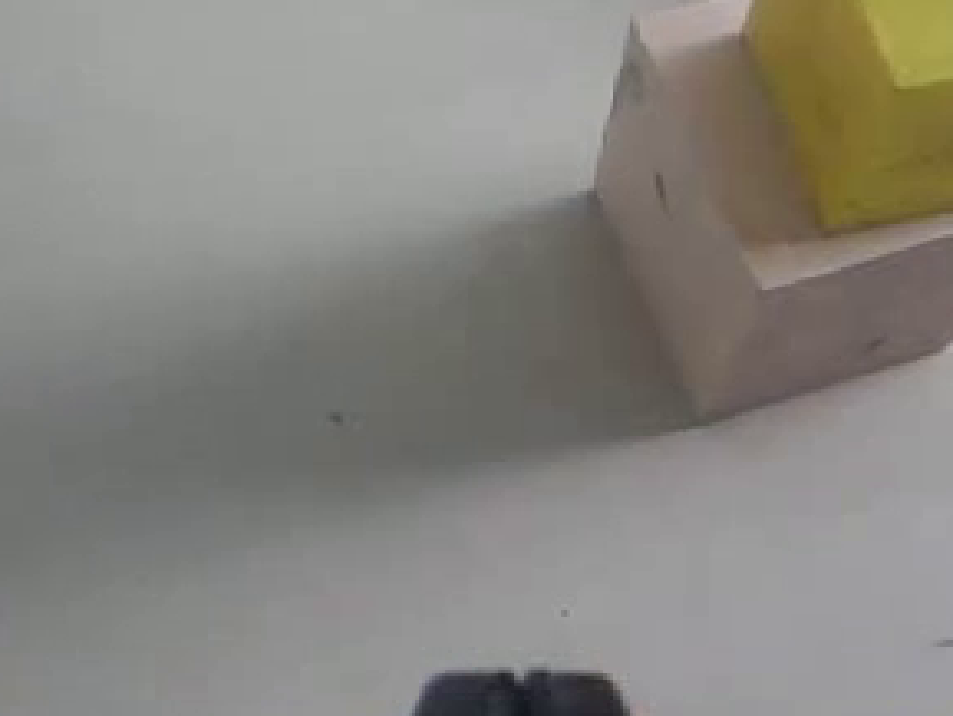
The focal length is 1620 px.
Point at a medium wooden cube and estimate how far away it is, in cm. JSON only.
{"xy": [769, 305], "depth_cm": 37.3}
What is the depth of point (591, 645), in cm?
40.7
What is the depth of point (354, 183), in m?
0.461
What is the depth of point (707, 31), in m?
0.394
